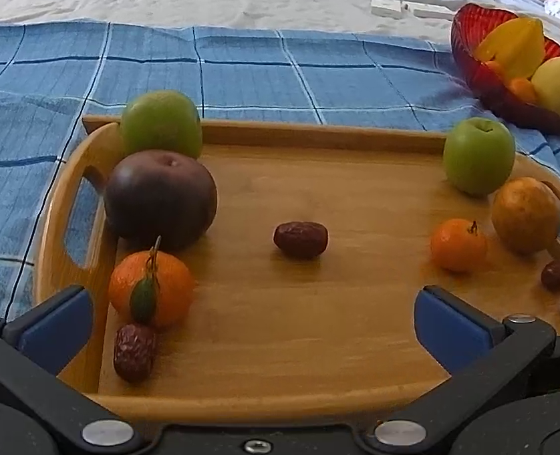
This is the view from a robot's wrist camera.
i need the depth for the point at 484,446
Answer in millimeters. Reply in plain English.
Seen from the camera, the point at 484,446 lies at a depth of 59 millimeters.
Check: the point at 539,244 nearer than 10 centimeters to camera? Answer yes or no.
no
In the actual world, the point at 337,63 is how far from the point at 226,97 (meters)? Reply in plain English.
The point at 337,63 and the point at 226,97 are 0.175 meters apart.
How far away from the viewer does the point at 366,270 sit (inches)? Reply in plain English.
The point at 366,270 has a depth from the camera of 11.4 inches.
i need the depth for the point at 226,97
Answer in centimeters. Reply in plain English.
The point at 226,97 sits 45.7 centimeters from the camera.
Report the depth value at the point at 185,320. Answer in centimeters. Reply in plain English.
The estimated depth of the point at 185,320 from the camera is 24.3 centimeters.
